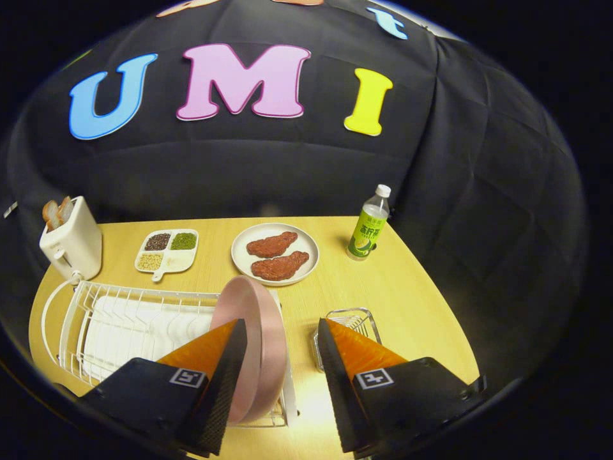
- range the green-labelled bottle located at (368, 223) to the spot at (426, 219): 22.3 inches.
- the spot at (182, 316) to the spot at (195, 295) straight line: 3.2 inches.
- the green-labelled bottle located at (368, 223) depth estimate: 17.5 inches.
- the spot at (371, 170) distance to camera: 28.6 inches.
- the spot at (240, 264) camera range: 16.8 inches.
